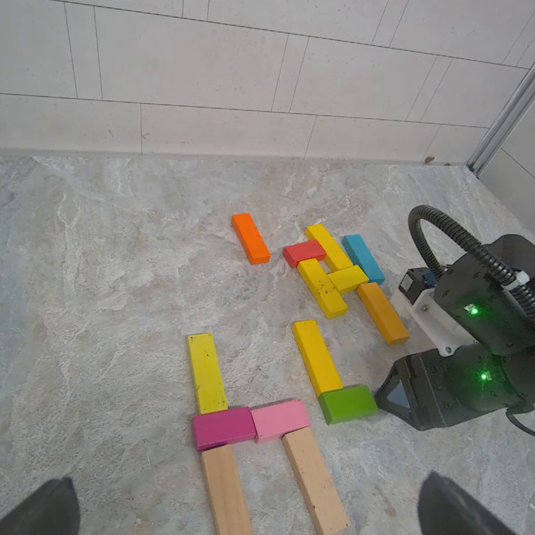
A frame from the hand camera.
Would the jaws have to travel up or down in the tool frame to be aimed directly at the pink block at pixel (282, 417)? Down.
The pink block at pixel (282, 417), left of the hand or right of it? Right.
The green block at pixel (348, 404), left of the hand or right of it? Right.
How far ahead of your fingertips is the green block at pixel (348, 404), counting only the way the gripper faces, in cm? 24.2 cm.
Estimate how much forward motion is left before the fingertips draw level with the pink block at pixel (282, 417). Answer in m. 0.218 m.
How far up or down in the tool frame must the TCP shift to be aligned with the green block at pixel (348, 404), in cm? 20.8 cm down.
